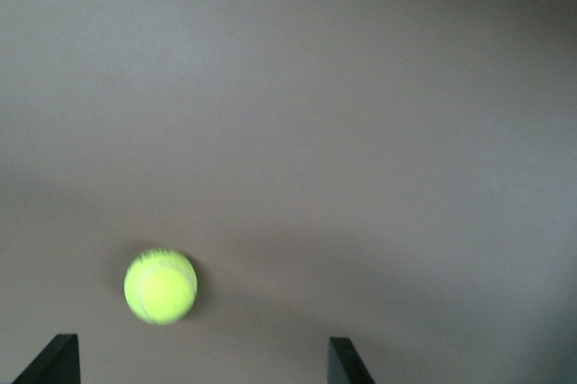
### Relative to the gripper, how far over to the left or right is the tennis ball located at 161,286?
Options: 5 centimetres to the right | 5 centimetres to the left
5 centimetres to the left

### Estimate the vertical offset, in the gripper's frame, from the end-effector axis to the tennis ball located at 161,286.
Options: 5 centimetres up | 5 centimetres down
5 centimetres down

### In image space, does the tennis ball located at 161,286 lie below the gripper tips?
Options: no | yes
no

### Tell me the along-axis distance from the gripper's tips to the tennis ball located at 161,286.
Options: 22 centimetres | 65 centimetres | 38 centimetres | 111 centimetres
22 centimetres

